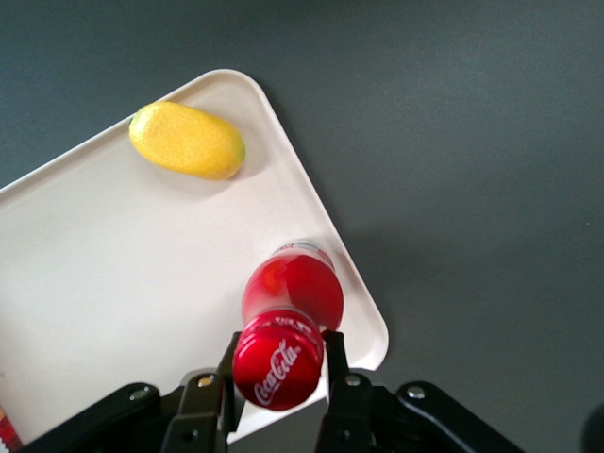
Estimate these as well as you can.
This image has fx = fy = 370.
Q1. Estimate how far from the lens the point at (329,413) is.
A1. about 9.1 cm

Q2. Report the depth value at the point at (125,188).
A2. about 29.4 cm

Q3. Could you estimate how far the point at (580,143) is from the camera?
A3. about 28.7 cm

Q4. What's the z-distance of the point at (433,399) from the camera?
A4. about 9.7 cm

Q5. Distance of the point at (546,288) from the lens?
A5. about 29.4 cm

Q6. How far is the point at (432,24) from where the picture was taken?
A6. about 28.4 cm

